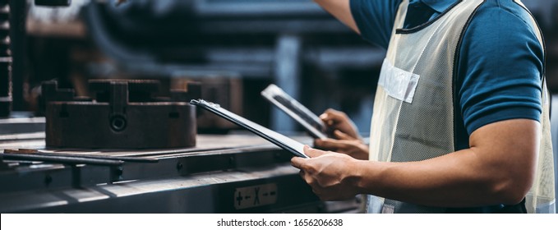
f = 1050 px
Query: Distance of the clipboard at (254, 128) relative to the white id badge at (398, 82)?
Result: 0.25 m
